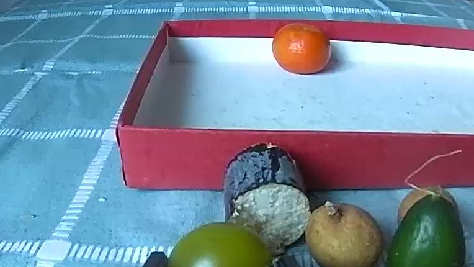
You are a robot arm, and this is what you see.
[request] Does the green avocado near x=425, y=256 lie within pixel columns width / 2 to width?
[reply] yes
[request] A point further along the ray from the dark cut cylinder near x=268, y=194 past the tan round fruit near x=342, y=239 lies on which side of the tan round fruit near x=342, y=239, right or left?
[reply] right
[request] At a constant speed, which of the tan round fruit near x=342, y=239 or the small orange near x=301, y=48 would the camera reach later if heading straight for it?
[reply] the small orange
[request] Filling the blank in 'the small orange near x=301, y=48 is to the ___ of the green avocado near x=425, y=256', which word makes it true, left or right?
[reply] left
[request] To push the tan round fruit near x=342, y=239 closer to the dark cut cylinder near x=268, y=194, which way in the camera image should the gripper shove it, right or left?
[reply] left
